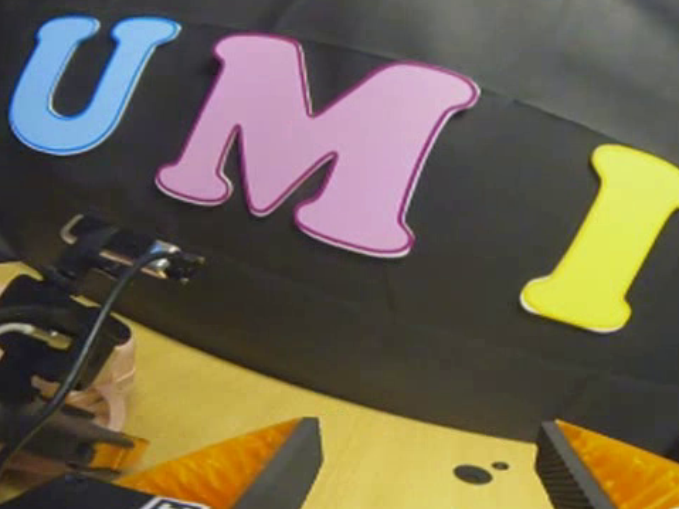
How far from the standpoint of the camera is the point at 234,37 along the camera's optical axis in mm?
590

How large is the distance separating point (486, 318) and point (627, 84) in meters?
0.415

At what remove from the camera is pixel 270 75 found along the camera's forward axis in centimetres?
57.6

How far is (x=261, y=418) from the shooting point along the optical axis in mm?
571

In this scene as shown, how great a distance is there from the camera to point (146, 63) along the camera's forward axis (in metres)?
0.613

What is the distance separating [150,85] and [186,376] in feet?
1.653

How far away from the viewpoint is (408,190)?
1.806 ft

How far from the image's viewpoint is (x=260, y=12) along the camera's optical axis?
1.937 ft

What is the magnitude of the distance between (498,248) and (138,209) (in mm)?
547

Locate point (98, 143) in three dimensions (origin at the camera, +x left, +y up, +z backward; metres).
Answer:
(0.401, 0.198, -0.641)

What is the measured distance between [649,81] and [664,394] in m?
0.530

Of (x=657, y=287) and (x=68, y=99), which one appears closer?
(x=657, y=287)

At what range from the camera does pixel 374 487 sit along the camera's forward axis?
473mm

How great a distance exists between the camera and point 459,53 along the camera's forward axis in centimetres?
52.3

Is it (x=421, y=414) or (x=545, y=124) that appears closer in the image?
(x=545, y=124)

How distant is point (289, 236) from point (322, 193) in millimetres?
79

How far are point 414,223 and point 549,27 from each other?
14.28 inches

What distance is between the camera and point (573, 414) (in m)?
0.559

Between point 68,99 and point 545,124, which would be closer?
point 545,124

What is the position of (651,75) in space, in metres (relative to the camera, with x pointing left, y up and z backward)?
(-0.415, 0.288, -0.466)

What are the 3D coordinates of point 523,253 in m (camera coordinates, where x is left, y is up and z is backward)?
(-0.230, 0.002, -0.532)
